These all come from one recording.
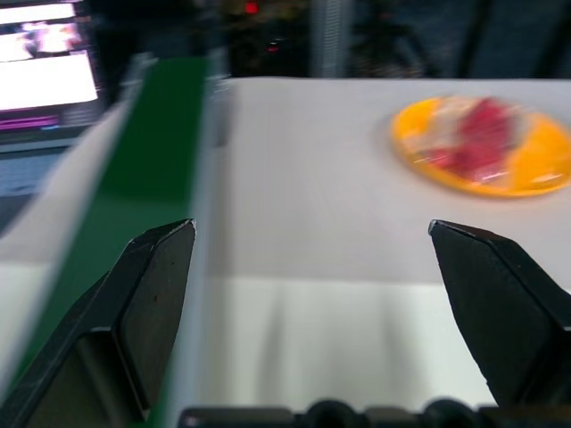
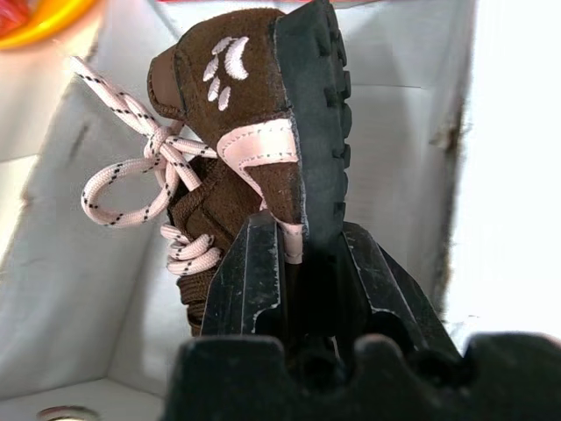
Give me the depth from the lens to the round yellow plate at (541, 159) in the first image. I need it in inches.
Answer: 13.6 inches.
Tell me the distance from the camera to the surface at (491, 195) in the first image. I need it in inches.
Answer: 12.9 inches.
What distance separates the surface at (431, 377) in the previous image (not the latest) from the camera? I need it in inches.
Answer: 8.3 inches.
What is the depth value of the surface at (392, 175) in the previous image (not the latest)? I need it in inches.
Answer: 14.1 inches.
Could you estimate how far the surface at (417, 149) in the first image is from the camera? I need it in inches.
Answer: 14.3 inches.
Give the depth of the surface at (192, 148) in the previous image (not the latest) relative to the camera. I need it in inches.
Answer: 10.9 inches.
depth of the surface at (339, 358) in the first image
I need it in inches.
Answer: 8.7 inches.
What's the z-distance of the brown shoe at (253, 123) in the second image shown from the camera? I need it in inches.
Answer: 3.3 inches.
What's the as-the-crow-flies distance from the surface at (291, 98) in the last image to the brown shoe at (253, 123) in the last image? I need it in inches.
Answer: 0.4 inches.
